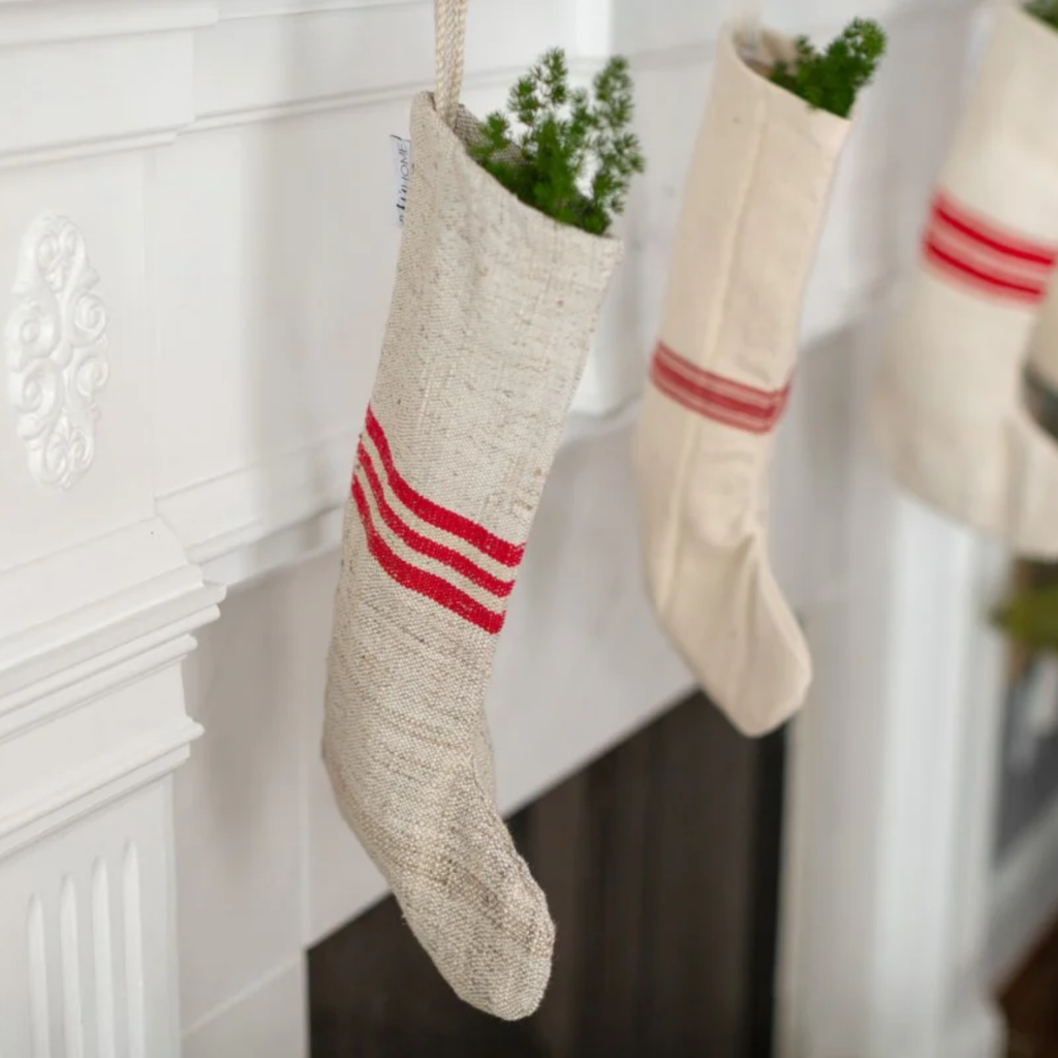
checking depth order, the christmas stocking located at (x=733, y=384) or the linen stocking located at (x=449, y=554) nearer the camera?
the linen stocking
Tell me if the green pine sprig located at (x=565, y=143) would slide into a 0.15 m opening without touching the sides. Write 1 for yes and 0 for no.
1
Estimate how far from the lens the green pine sprig located at (x=565, y=143) is.
roughly 1.24 m
how long is the thing, the linen stocking located at (x=449, y=554)
roughly 0.51 m
How long would the christmas stocking located at (x=733, y=384) be if I held it up to a ruler?
roughly 0.44 m
Along whichever side is longest, how long is the decorative white molding located at (x=56, y=350)?
roughly 0.13 m
length the fabric label tag please
roughly 0.05 m
